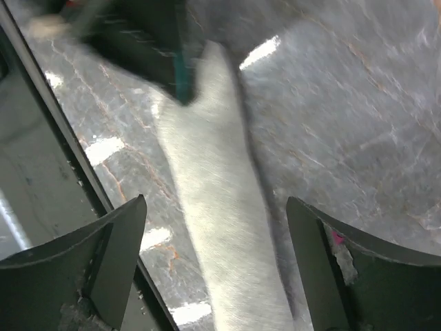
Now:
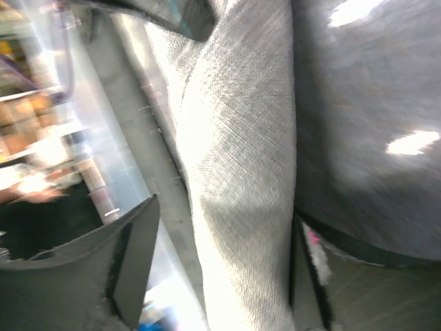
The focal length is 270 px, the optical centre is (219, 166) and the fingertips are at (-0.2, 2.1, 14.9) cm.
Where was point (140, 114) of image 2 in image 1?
[66, 165]
